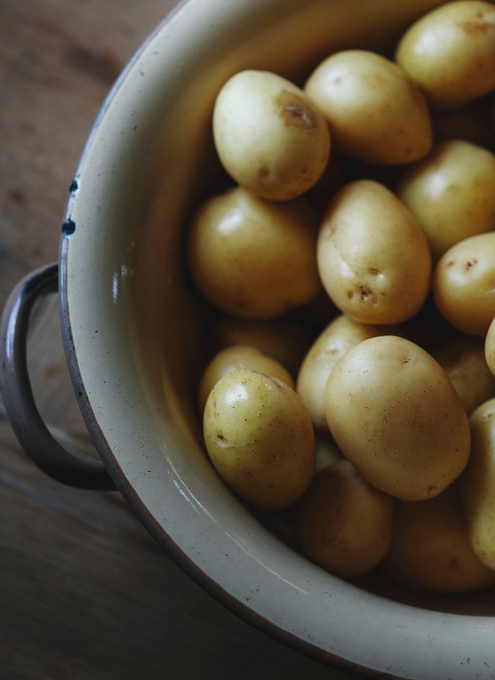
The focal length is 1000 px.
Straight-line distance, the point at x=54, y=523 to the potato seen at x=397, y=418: 20 cm.
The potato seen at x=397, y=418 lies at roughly 35 cm from the camera.
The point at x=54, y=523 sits 48 cm from the camera.
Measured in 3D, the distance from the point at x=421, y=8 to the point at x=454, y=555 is 23 cm.
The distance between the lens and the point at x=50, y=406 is 49 cm.
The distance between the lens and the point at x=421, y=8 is 43 cm.
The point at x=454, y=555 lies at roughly 38 cm from the camera.
